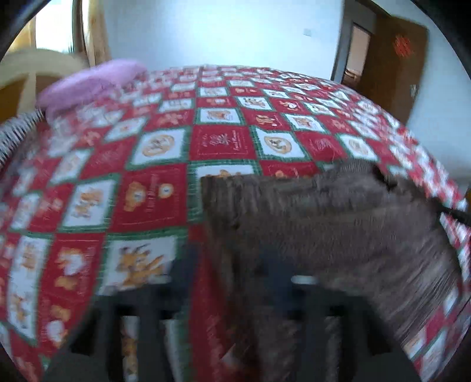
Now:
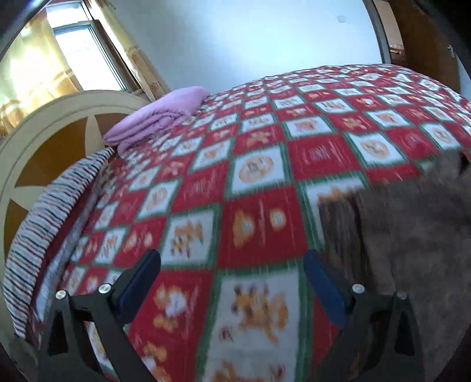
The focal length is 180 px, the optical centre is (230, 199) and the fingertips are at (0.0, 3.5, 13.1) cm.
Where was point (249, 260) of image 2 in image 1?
[136, 225]
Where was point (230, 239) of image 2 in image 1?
[123, 206]
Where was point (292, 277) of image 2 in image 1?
[170, 241]
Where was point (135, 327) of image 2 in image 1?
[39, 289]
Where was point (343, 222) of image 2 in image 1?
[220, 197]
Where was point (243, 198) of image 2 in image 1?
[140, 170]
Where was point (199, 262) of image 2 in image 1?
[96, 226]
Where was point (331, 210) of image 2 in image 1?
[209, 186]
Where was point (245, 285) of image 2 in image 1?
[131, 247]
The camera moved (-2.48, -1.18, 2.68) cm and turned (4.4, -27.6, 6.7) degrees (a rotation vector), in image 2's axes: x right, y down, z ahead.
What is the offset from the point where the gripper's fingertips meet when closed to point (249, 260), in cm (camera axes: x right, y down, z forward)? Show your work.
Same point in image 1: (136, 225)
Lens distortion: significant, but it mostly cancels in the depth
Corrected for the turn = (136, 225) rotated by (-4.4, 27.6, -6.7) degrees = (233, 241)
Parallax in y = 241 − 260 = -19 px
Pixels from centre = 241 − 199 = 42 px
Depth = (focal length × move down − pixels from centre × move ahead) ÷ parallax = (180 × (-1.18) − 42 × 2.68) ÷ (-19) = (-212.4 − 112.56) ÷ (-19) = -324.96 ÷ (-19) = 17.1 cm
Right of the camera ≈ 2.0 cm
Down from the camera ≈ 6.0 cm
Offset = (right, down, depth) − fingertips = (2.0, 6.0, 17.1) − (0.0, 3.5, 13.1) = (2.0, 2.5, 4.0) cm
If I closed now, would that point be between the fingertips? no
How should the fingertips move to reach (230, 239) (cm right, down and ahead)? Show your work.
Same point in image 1: (123, 206)
Lens distortion: too large to triangulate
Depth by eye ≈ 19.8 cm
Right of the camera = (x − centre x) × depth ÷ focal length = (230 − 230) × 19.8 ÷ 180 = 0.0 cm
Down from the camera = (y − centre y) × depth ÷ focal length = (239 − 199) × 19.8 ÷ 180 = 4.4 cm
Offset = (right, down, depth) − fingertips = (0.0, 4.4, 19.8) − (0.0, 3.5, 13.1) = (0.0, 0.9, 6.7) cm
If I closed now, would that point be between the fingertips? no
